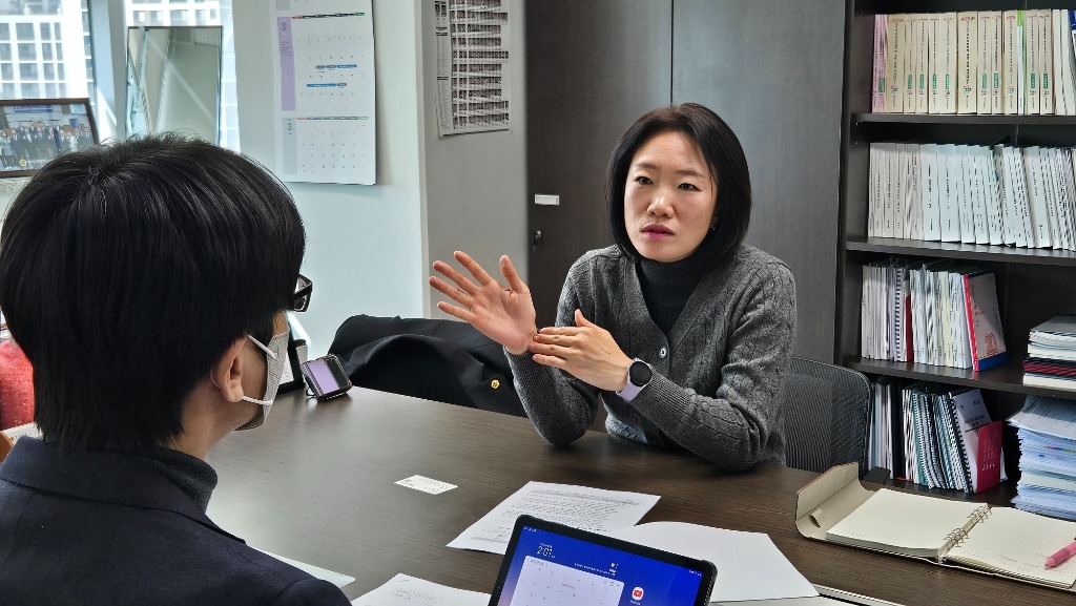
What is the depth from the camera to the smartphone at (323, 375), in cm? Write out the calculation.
Opposite edges: (317, 358), (334, 398)
Actual size across the line of sight: about 9.3 cm
Size in pixels = sqrt((334 - 317)^2 + (398 - 358)^2) = 43 px
Focal length: about 1050 px
Depth = focal length * actual size / size in pixels = 1050 * 9.3 / 43 = 227.1 cm
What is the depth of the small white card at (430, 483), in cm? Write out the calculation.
Opposite edges: (395, 481), (457, 486)
Actual size across the line of sight: about 10.3 cm
Size in pixels = sqrt((457 - 395)^2 + (486 - 481)^2) = 62 px
Depth = focal length * actual size / size in pixels = 1050 * 10.3 / 62 = 174.4 cm
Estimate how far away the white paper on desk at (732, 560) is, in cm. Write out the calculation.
Opposite edges: (610, 534), (817, 595)
Actual size across the line of sight: about 29.3 cm
Size in pixels = sqrt((817 - 610)^2 + (595 - 534)^2) = 216 px
Depth = focal length * actual size / size in pixels = 1050 * 29.3 / 216 = 142.4 cm
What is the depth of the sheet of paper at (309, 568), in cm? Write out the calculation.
Opposite edges: (253, 548), (355, 579)
Actual size across the line of sight: about 14.1 cm
Size in pixels = sqrt((355 - 253)^2 + (579 - 548)^2) = 107 px
Depth = focal length * actual size / size in pixels = 1050 * 14.1 / 107 = 138.4 cm
